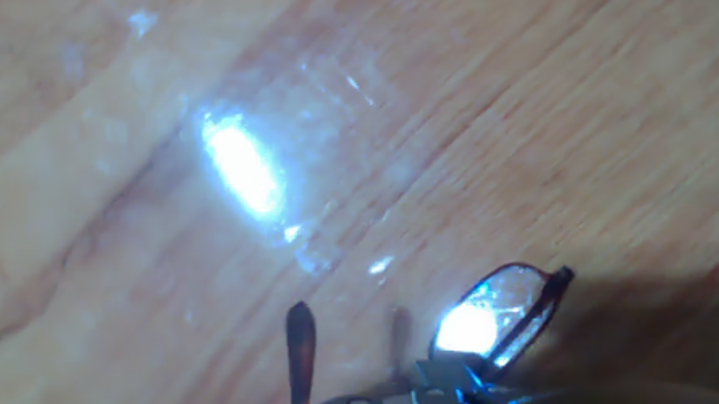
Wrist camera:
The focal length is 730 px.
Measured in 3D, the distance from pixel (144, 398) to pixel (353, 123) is 12.7 cm.
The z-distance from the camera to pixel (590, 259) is 25.9 cm.
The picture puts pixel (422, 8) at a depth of 26.4 cm.
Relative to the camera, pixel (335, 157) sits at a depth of 26.5 cm.
